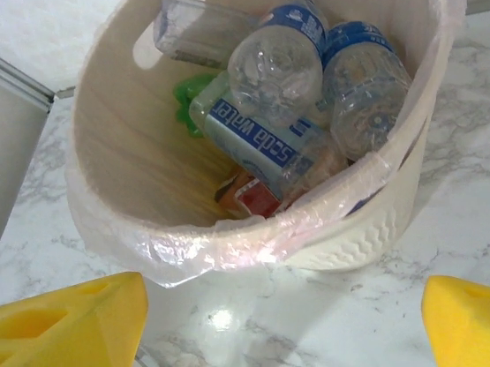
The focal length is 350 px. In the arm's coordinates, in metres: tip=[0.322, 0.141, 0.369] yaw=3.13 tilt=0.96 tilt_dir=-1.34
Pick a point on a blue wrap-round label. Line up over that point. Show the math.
Blue wrap-round label: at (293, 15)
Where the gripper would land: (391, 332)
Offset right in the picture: about -0.018 m
Offset up in the picture: about 0.199 m
Picture right, in the arm's axes = (cos(yaw), sin(yaw)) = (cos(3.13), sin(3.13)) = (-1.000, 0.012)
Picture up, in the arm's axes = (-sin(yaw), cos(yaw)) = (-0.012, -1.000)
Move = offset right * picture right + offset up * picture up = -0.018 * (-1.000, 0.012) + 0.199 * (-0.012, -1.000) = (0.016, -0.199) m
Goal = tip + move = (0.322, 0.141) + (0.016, -0.199) = (0.338, -0.058) m
Distance to move = sqrt(0.016^2 + (-0.199)^2) = 0.200 m
Lined up before moving (within 0.02 m)? 0.200 >= 0.02, so no
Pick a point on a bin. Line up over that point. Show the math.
Bin: at (142, 180)
Where the gripper would land: (391, 332)
Offset right in the picture: about -0.164 m
Offset up in the picture: about 0.107 m
Picture right, in the arm's axes = (cos(yaw), sin(yaw)) = (cos(3.13), sin(3.13)) = (-1.000, 0.012)
Picture up, in the arm's axes = (-sin(yaw), cos(yaw)) = (-0.012, -1.000)
Move = offset right * picture right + offset up * picture up = -0.164 * (-1.000, 0.012) + 0.107 * (-0.012, -1.000) = (0.163, -0.109) m
Goal = tip + move = (0.322, 0.141) + (0.163, -0.109) = (0.485, 0.032) m
Distance to move = sqrt(0.163^2 + (-0.109)^2) = 0.196 m
Lined up before moving (within 0.02 m)? 0.196 >= 0.02, so no
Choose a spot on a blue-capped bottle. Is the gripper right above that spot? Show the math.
Blue-capped bottle: at (275, 65)
Where the gripper would land: (391, 332)
Offset right in the picture: about -0.028 m
Offset up in the picture: about 0.145 m
Picture right, in the arm's axes = (cos(yaw), sin(yaw)) = (cos(3.13), sin(3.13)) = (-1.000, 0.012)
Picture up, in the arm's axes = (-sin(yaw), cos(yaw)) = (-0.012, -1.000)
Move = offset right * picture right + offset up * picture up = -0.028 * (-1.000, 0.012) + 0.145 * (-0.012, -1.000) = (0.026, -0.145) m
Goal = tip + move = (0.322, 0.141) + (0.026, -0.145) = (0.348, -0.004) m
Distance to move = sqrt(0.026^2 + (-0.145)^2) = 0.147 m
Lined up (within 0.02 m)? 0.147 >= 0.02, so no
